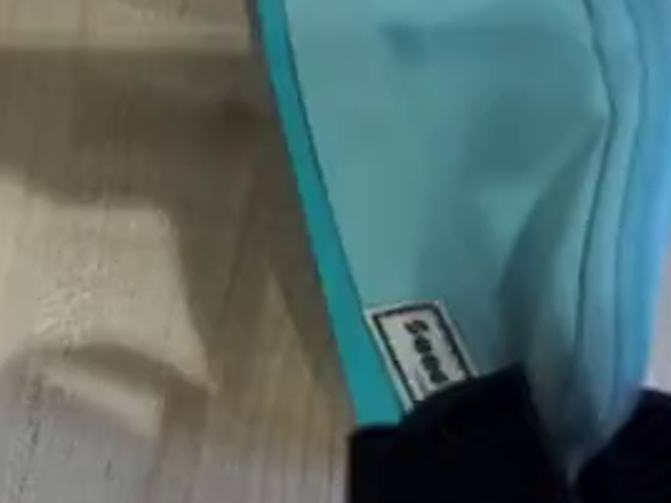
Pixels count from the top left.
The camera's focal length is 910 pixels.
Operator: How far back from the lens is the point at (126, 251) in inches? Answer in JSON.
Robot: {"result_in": 9.2}
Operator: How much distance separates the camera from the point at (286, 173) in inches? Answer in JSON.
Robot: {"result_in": 9.6}
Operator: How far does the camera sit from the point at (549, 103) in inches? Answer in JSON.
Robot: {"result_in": 6.6}
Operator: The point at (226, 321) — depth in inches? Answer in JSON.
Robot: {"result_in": 9.5}
